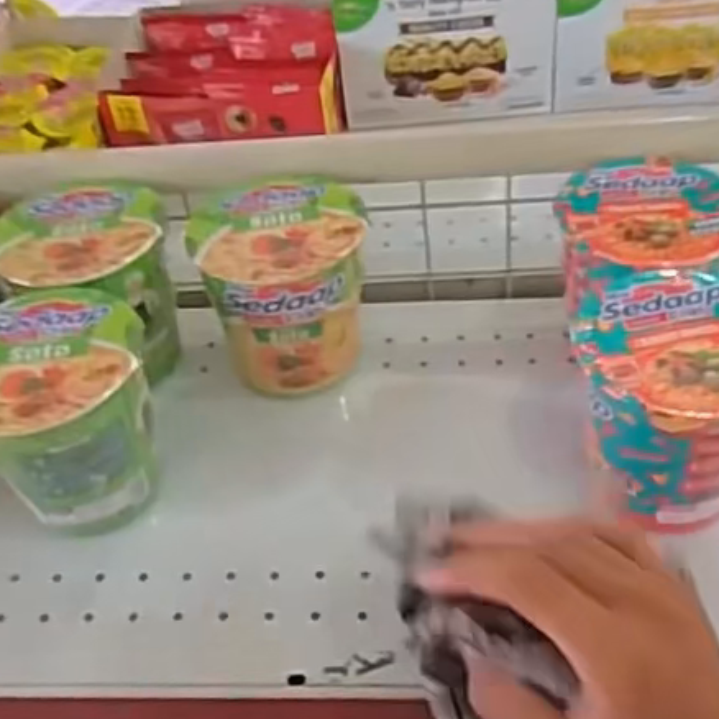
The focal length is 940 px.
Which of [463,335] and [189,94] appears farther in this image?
[189,94]

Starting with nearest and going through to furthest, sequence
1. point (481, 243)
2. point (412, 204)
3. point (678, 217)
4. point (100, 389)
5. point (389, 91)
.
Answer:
point (100, 389), point (678, 217), point (412, 204), point (481, 243), point (389, 91)

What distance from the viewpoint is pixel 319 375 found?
60.4 cm

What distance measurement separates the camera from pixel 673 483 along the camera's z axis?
47.5 cm

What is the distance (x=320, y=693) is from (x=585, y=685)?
18.0 centimetres

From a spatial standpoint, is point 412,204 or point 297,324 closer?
point 297,324

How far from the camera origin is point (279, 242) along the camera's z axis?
55.3cm

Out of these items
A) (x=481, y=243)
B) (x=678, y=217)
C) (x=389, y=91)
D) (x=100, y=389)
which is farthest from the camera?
(x=389, y=91)

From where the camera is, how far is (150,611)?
0.516 m

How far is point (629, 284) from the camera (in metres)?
0.502

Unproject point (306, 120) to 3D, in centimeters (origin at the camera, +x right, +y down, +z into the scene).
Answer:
(-4.2, -19.2, 76.2)

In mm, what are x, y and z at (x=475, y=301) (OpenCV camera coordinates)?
(83, -42, 671)

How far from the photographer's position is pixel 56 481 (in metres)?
0.504

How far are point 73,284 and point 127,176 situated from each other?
0.122 metres

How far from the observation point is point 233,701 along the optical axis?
0.483 m

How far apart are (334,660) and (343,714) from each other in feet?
0.087

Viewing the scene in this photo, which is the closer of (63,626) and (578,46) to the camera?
(63,626)

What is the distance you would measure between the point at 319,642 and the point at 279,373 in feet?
0.574

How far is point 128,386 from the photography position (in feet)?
1.647

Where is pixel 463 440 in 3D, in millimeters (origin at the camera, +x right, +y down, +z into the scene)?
(65, 50, 584)

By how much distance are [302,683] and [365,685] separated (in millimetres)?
32

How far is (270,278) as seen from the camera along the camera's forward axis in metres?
0.535
